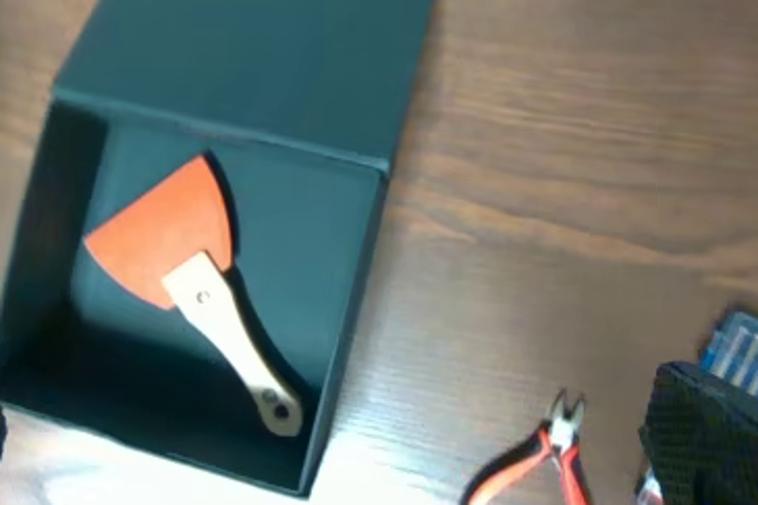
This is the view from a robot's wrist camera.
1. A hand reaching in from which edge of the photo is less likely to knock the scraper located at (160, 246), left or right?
right
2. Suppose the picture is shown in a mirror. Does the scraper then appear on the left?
no
